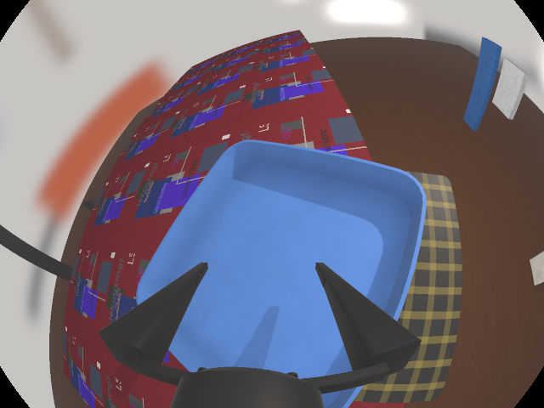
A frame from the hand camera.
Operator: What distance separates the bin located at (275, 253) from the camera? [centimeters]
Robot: 24.8cm.
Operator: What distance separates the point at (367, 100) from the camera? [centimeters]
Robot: 157.6cm.
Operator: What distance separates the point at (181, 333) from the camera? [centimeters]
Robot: 21.8cm.
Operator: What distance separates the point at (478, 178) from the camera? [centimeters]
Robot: 85.1cm.
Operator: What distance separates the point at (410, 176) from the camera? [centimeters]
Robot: 19.1cm.
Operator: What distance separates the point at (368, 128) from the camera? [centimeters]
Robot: 138.1cm.
